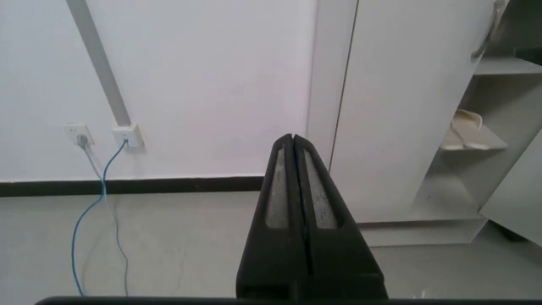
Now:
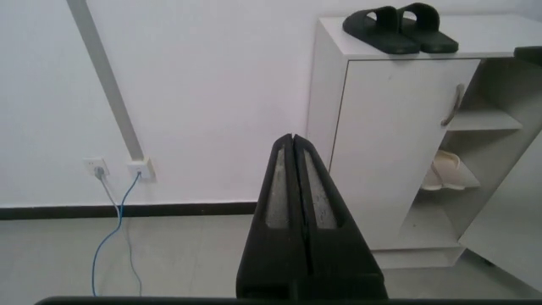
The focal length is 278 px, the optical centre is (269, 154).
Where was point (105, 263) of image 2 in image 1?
[89, 241]
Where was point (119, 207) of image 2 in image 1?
[104, 180]
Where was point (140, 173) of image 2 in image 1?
[126, 140]
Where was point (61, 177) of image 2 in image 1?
[40, 147]
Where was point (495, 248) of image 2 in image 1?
[524, 217]
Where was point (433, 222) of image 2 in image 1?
[449, 194]
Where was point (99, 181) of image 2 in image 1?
[83, 151]
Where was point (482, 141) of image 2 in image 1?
[508, 95]
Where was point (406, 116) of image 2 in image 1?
[430, 45]
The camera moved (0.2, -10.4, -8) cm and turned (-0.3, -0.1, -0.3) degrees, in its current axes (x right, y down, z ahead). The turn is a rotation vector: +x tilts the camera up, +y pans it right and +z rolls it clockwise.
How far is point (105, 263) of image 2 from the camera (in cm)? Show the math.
Match in image 1: (89, 241)
Lens distortion: small
With the camera's turn undone = (89, 241) rotated by (0.3, 0.1, 0.3) degrees = (90, 238)
Shift in y = 238 - 263 = -25 px
Pixels from centre = 238 - 154 = 84 px
Depth = (focal length * move down - pixels from centre * move ahead) / shift = (278 * (-10.4) - 84 * (-8)) / (-25) = (-2891.2 - (-672)) / (-25) = -2219.2 / (-25) = 88.8 cm
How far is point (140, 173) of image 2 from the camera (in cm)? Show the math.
Match in image 1: (126, 140)
Lens distortion: small
With the camera's turn undone = (126, 140) rotated by (0.3, 0.1, 0.3) degrees = (127, 138)
Shift in y = 138 - 173 = -35 px
Pixels from centre = 138 - 154 = -16 px
Depth = (focal length * move down - pixels from centre * move ahead) / shift = (278 * (-10.4) - (-16) * (-8)) / (-35) = (-2891.2 - 128) / (-35) = -3019.2 / (-35) = 86.3 cm
